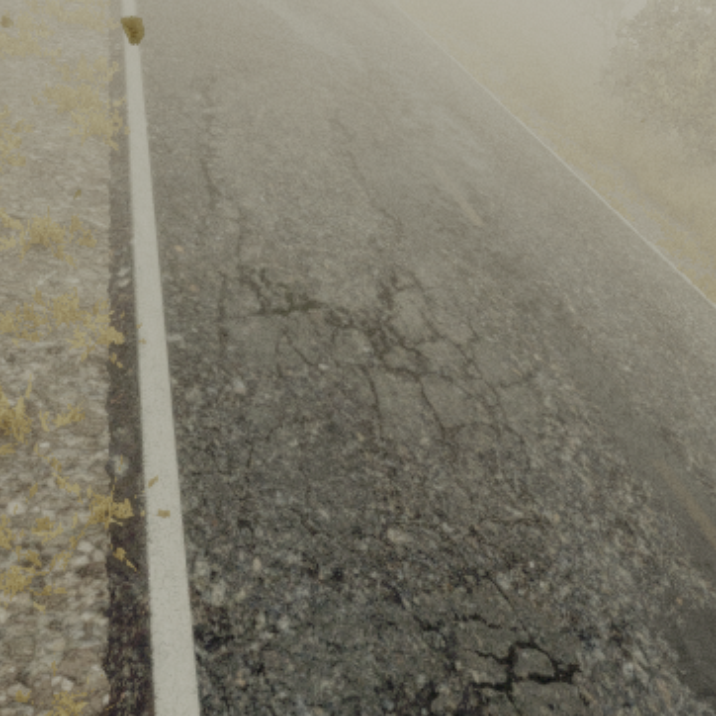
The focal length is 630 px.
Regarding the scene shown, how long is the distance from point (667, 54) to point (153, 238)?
478 inches

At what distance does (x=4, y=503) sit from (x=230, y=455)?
43.3 inches

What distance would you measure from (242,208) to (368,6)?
12.6 metres

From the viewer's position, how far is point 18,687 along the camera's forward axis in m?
2.54

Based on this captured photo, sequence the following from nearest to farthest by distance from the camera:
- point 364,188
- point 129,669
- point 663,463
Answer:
1. point 129,669
2. point 663,463
3. point 364,188

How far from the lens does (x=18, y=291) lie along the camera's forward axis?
14.1 ft

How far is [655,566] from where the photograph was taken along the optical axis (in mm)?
3872

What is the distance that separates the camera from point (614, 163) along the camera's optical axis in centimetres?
1351

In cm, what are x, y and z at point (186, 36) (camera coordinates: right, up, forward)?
(-235, 447, 909)

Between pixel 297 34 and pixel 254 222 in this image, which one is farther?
pixel 297 34

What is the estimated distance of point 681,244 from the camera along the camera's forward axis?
10296 mm

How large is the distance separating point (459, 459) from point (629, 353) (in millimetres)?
2907

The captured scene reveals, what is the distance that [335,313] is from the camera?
4948 millimetres

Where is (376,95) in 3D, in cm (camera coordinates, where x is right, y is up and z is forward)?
(32, 402, 986)

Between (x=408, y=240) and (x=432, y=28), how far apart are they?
14.7 metres

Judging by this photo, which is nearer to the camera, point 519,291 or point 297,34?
point 519,291

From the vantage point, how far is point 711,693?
10.7ft

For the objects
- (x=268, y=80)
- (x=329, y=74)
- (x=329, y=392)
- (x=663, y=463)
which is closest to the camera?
(x=329, y=392)

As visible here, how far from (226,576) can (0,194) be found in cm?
376

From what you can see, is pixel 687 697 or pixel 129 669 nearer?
pixel 129 669

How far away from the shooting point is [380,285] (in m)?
5.47

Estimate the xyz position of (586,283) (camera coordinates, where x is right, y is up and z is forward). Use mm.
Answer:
(2594, 831, 7044)

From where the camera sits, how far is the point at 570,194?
972 cm
